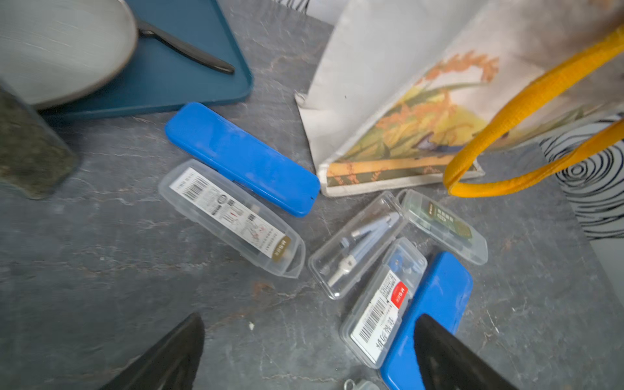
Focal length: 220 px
measured fingertip distance to the green-tagged case near 441,227 = 250 mm
depth at the red-tagged case near 382,304 = 211 mm
L/R offset to the red-tagged case near 382,304 = right 70 mm
lateral move to align with the gold-tagged case near 232,220 = left 68 mm
gripper advance to level with the gold-tagged case near 232,220 = 101 mm
